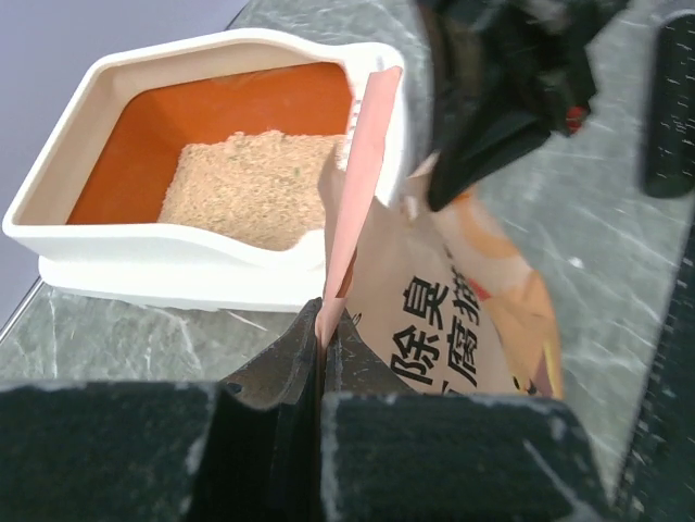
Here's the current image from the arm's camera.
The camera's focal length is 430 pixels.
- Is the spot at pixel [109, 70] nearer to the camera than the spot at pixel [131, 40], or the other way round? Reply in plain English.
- Should be the spot at pixel [109, 70].
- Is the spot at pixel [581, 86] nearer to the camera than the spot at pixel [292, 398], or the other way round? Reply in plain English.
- Should be the spot at pixel [292, 398].
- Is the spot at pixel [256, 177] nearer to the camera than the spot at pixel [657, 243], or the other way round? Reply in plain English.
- Should be the spot at pixel [657, 243].
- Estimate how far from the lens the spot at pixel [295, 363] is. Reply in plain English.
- About 9.1 centimetres.
